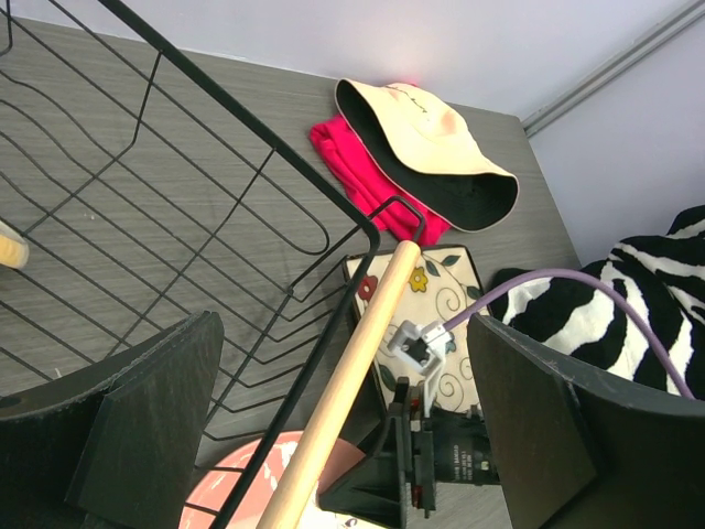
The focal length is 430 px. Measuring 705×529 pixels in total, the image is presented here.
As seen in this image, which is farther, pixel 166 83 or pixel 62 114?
pixel 166 83

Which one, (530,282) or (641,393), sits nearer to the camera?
(641,393)

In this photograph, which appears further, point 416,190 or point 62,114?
point 416,190

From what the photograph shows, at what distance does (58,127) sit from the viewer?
415 millimetres

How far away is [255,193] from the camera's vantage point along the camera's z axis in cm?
50.6

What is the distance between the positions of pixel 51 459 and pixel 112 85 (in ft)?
1.652

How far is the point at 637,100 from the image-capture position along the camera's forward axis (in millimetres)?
793

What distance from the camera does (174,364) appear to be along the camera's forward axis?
0.108 m

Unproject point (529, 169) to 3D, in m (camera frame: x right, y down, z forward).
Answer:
(0.355, -0.197, 0.870)

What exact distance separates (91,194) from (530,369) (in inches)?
17.10

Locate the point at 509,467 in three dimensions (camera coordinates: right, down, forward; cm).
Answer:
(4.0, 5.1, 11.0)

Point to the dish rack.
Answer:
(256, 132)

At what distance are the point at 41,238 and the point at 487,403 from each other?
0.400m

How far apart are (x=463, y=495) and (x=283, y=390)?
0.257m

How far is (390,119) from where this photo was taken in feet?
2.000

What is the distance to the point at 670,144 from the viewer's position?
2.477 ft

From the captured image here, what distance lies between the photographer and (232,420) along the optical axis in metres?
0.403

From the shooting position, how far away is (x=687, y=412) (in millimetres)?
60
